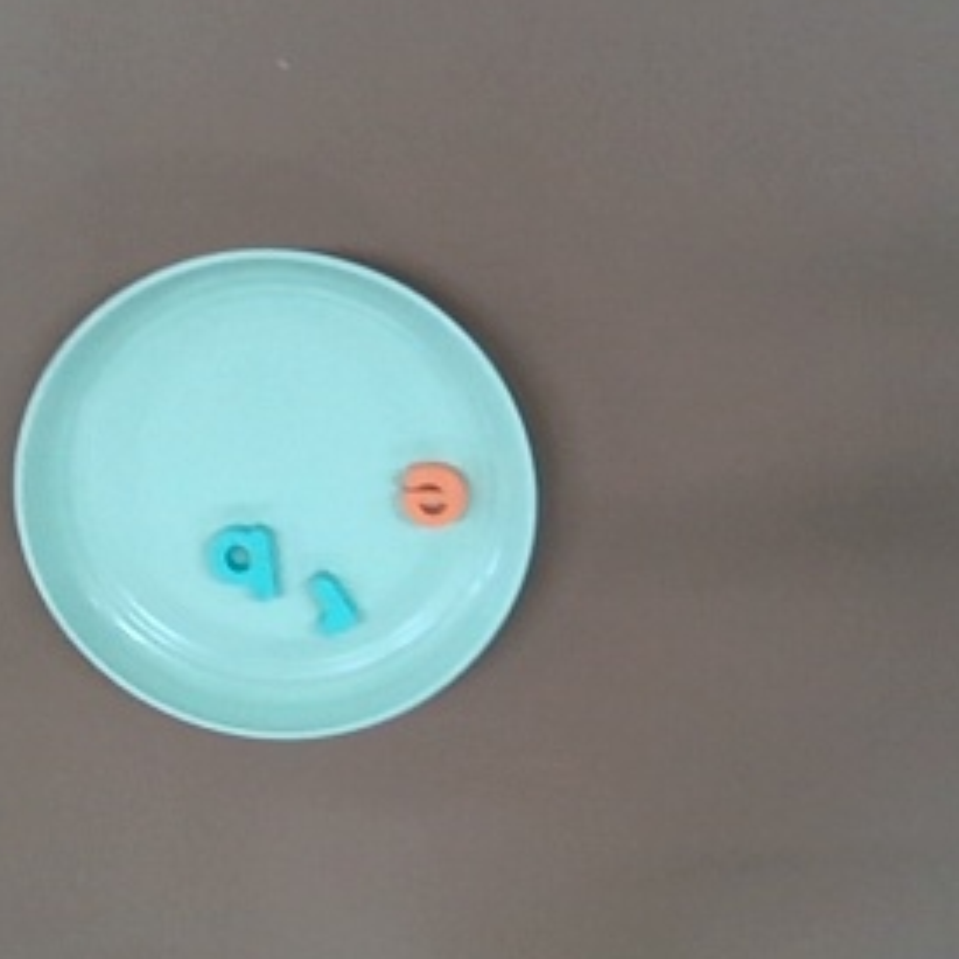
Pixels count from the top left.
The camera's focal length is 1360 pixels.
the round mint-green plate distance from lens: 519 millimetres
the round mint-green plate_width: 197 millimetres
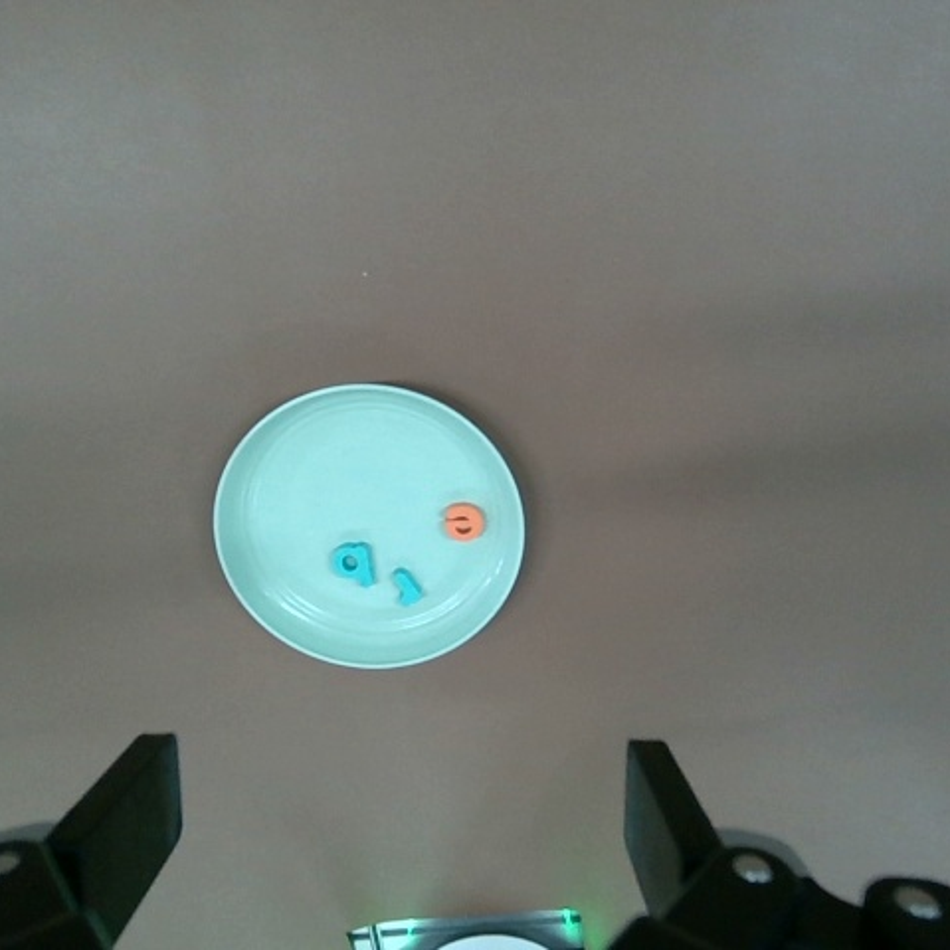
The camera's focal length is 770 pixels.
the round mint-green plate at column 347, row 475 distance from lens: 497 millimetres
